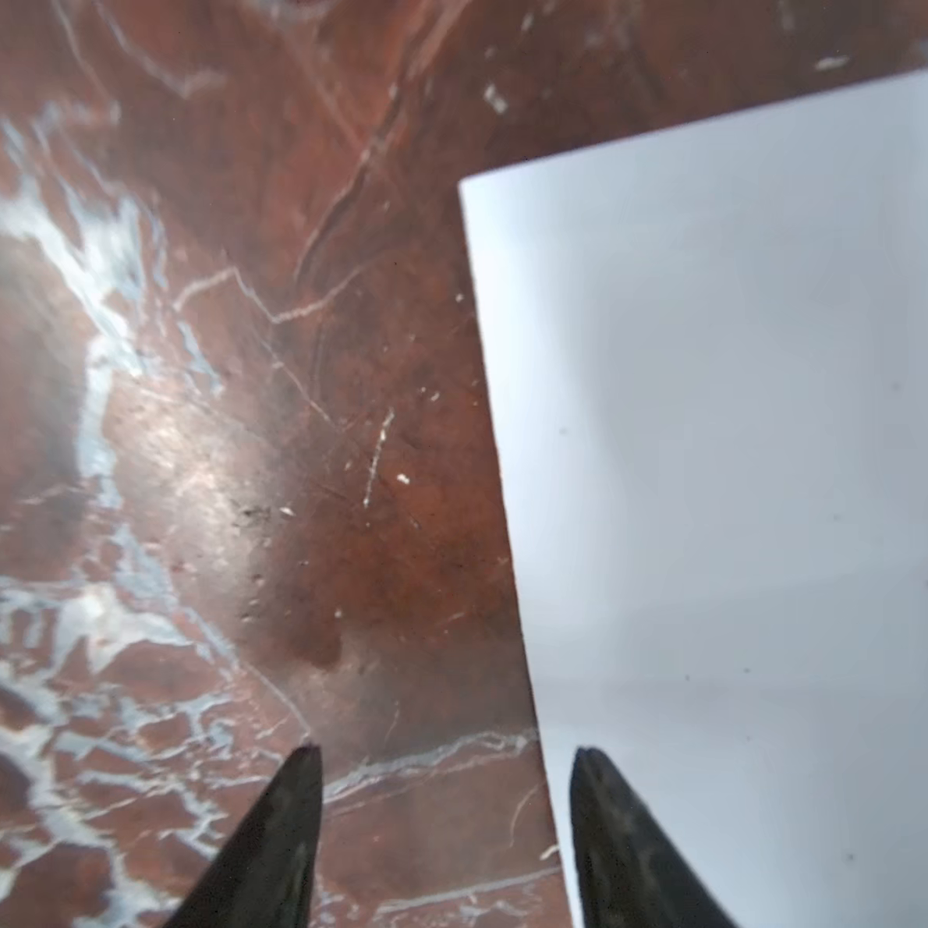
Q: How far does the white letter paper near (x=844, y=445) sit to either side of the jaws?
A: 8.5 cm right
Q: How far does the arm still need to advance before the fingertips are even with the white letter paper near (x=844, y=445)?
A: 4.1 cm
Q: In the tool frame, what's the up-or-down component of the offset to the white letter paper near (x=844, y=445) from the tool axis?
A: 4.2 cm up
